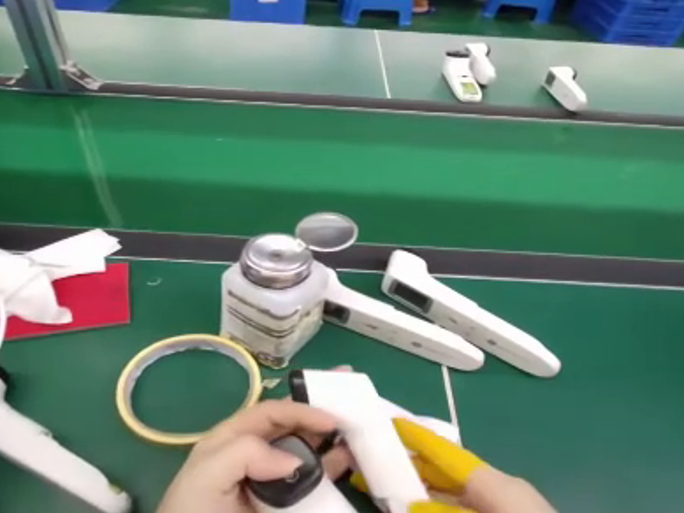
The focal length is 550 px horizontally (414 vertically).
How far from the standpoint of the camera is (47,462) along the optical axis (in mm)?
306

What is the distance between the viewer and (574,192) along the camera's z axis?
27.98 inches

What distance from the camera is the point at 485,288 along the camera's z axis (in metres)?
0.504

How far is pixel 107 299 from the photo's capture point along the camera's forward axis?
1.364 ft

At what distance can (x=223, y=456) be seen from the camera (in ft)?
0.818

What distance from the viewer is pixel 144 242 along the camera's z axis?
46.4 centimetres

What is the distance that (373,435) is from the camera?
11.48 inches

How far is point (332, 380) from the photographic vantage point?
0.984 feet

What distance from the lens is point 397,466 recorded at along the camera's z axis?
0.947ft
